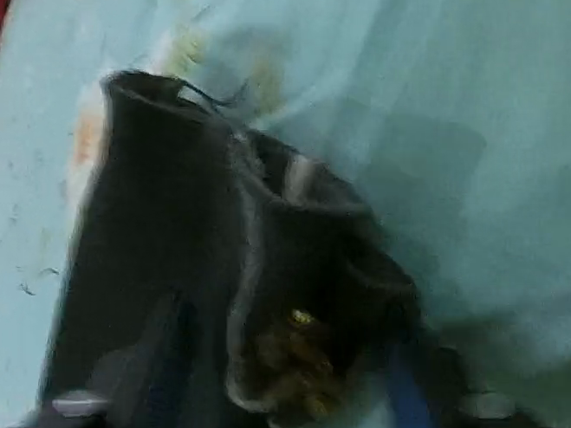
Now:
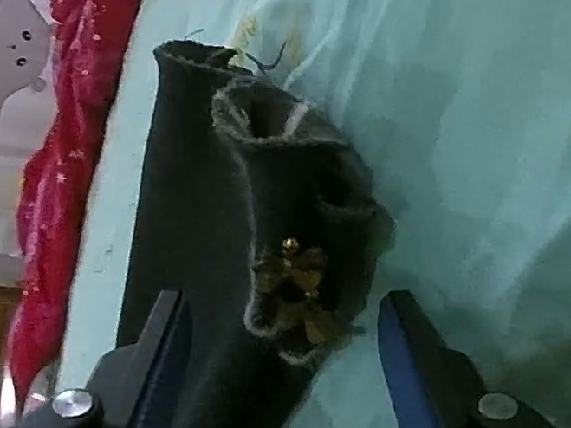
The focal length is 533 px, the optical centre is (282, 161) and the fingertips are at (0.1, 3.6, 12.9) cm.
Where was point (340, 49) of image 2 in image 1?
[347, 102]
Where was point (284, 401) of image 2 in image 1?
out of view
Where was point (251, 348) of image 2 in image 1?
[238, 413]
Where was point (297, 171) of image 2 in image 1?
[320, 236]
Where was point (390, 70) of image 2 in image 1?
[423, 137]
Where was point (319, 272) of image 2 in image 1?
[329, 344]
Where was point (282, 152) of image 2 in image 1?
[314, 217]
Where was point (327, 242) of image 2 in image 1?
[349, 313]
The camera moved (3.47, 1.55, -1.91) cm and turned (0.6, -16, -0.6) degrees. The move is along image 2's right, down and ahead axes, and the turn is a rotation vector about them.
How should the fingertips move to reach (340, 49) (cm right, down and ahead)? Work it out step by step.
In image 1: (347, 102)
Lens distortion: small
Without the rotation = (347, 102) rotated by (-0.6, 16, 0.6) degrees = (508, 105)
Parallax in x = 508 - 340 = 168 px
Pixels from centre = 508 - 282 = 226 px
Depth = (focal length * move right - pixels from centre * move ahead) / parallax = (533 * 3.47 - 226 * (-1.91)) / 168 = (1849.51 - (-431.66)) / 168 = 2281.17 / 168 = 13.6 cm
Right of the camera = (x - centre x) * depth / focal length = (340 - 282) * 13.6 / 533 = 1.5 cm
Down from the camera = (y - centre y) * depth / focal length = (49 - 161) * 13.6 / 533 = -2.9 cm
Offset = (right, down, depth) - fingertips = (1.5, -2.9, 13.6) - (0.1, 3.6, 12.9) = (1.4, -6.5, 0.7) cm
Would closing now pinch that exact spot? no
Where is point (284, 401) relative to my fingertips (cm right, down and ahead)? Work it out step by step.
In image 1: out of view, so can't triangulate
Estimated depth: about 14.6 cm
Right of the camera: about 0.1 cm
Down from the camera: about 7.1 cm
Offset = (right, down, depth) - fingertips = (0.1, 7.1, 14.6) - (0.1, 3.6, 12.9) = (0.0, 3.5, 1.7) cm
Would closing now pinch that exact spot? no
